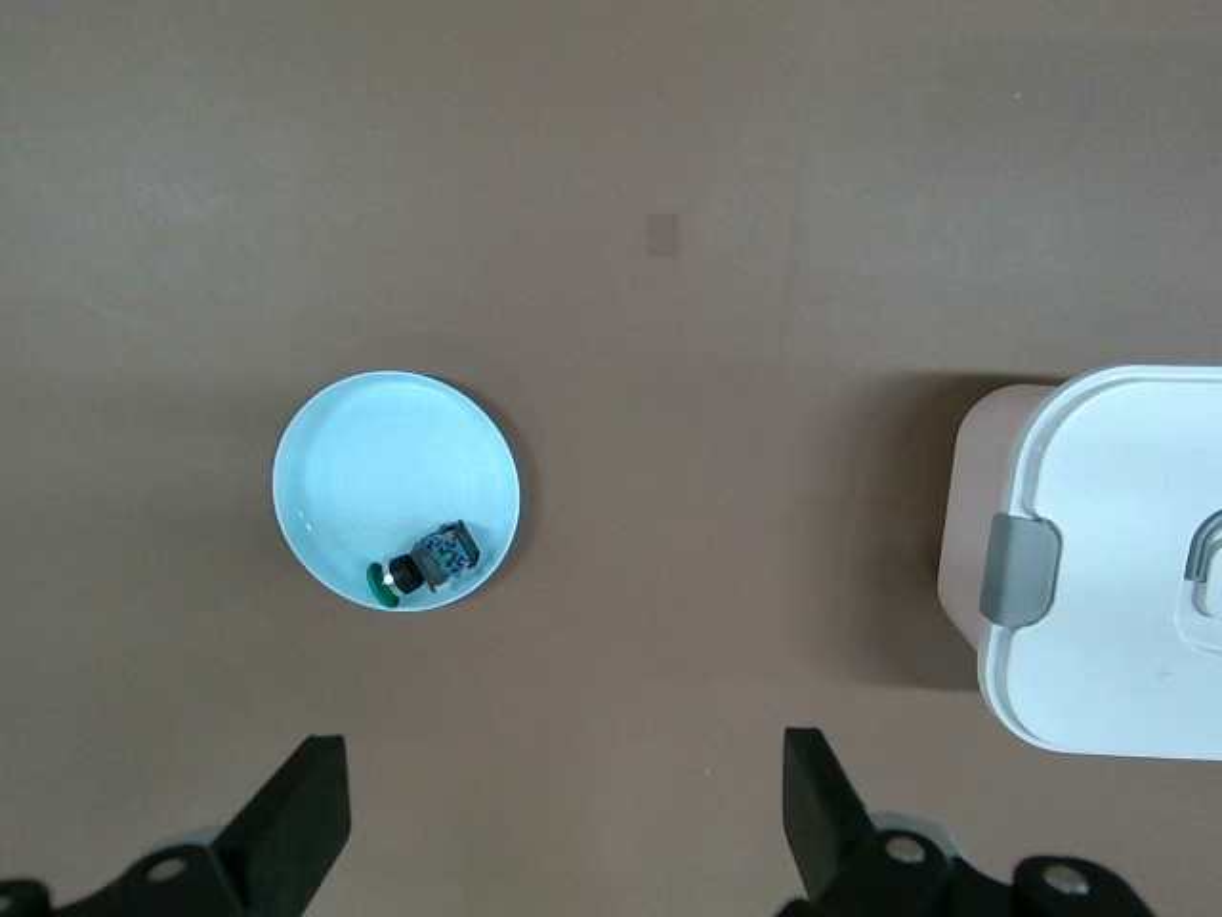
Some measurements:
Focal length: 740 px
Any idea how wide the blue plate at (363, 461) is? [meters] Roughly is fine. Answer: Looks like 0.18 meters.
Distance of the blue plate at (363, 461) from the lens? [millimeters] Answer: The blue plate at (363, 461) sits about 564 millimeters away.
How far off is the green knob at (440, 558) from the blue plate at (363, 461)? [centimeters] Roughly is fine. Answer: I'd say 10 centimeters.
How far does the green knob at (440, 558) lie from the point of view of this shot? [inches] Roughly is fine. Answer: It's 22 inches away.
